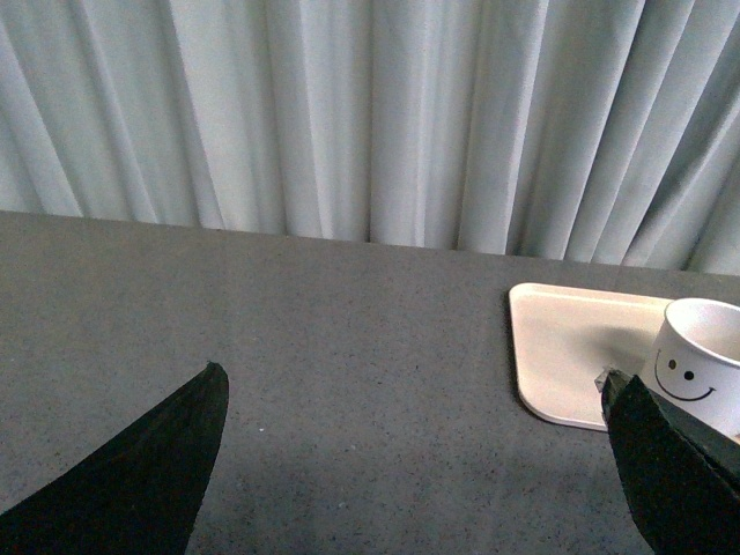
Estimate the left/right move needed to align the gripper with the mug.
Answer: right by 24.6 centimeters
How far does the hand have to reach forward to get level with the mug?
Answer: 20.2 centimeters
